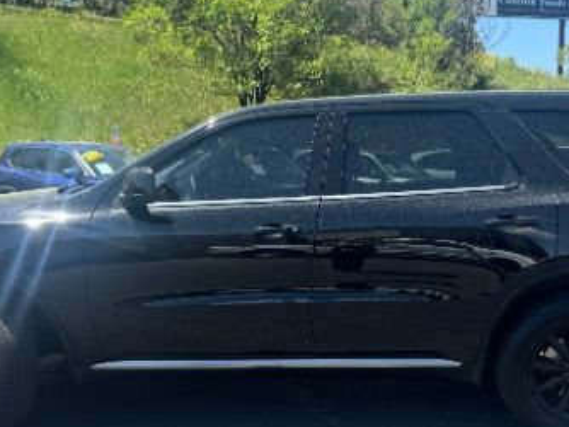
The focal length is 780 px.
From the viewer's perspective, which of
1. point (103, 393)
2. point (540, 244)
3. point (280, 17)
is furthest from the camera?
point (280, 17)

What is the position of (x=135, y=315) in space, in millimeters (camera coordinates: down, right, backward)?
(538, -781, -4092)

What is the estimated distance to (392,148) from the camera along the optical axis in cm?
412

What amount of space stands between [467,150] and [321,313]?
1148mm

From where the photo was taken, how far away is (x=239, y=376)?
4.16 m

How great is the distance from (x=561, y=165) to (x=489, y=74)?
36699 millimetres

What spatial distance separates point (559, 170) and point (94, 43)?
2952 centimetres

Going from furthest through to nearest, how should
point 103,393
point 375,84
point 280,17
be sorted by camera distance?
point 375,84
point 280,17
point 103,393

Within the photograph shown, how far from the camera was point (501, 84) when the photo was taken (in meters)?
38.9

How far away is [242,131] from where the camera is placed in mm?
4216

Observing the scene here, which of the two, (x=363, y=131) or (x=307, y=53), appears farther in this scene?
(x=307, y=53)

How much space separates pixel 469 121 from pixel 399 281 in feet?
3.06

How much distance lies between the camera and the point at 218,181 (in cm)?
417

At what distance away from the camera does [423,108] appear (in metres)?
4.17

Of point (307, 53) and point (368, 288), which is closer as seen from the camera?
point (368, 288)

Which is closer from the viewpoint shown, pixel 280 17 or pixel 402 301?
pixel 402 301

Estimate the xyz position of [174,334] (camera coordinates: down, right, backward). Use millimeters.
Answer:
(639, -578, -4092)

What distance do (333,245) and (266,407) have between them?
1252 mm

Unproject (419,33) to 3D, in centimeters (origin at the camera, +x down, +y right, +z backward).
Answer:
(-597, 451, -2632)

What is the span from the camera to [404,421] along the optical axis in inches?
173

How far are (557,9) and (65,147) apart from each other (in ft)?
109

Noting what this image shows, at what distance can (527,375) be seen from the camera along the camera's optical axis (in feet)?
13.1

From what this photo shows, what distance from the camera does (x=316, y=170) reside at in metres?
4.12
